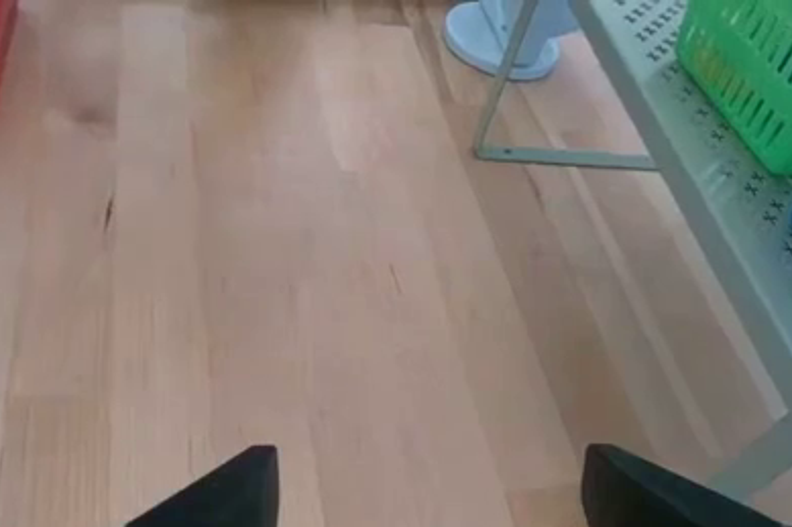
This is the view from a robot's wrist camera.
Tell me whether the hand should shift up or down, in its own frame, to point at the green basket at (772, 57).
Up.
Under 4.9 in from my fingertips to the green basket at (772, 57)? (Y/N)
N.
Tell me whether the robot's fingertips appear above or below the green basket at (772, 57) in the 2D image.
Below.
